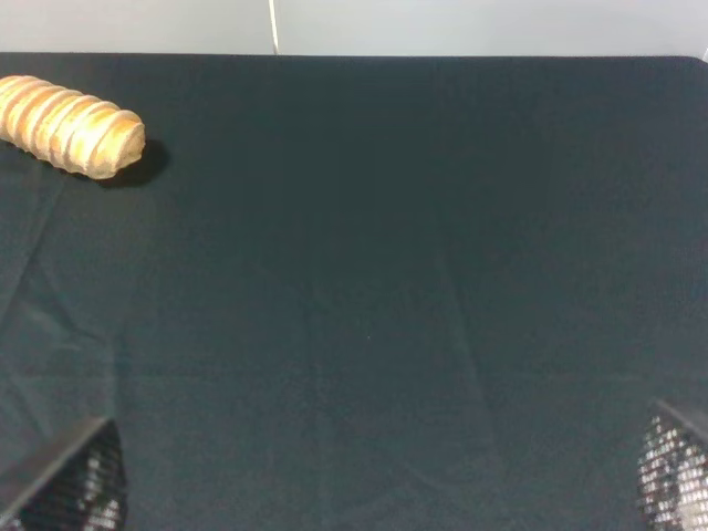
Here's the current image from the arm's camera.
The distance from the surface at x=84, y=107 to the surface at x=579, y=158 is 39 cm.
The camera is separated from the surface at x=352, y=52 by 64 cm.
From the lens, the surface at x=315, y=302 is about 45 cm away.
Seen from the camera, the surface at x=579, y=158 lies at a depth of 55 cm.
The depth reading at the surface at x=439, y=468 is 37 cm.
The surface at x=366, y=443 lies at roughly 38 cm from the camera.
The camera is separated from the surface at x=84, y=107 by 50 cm.
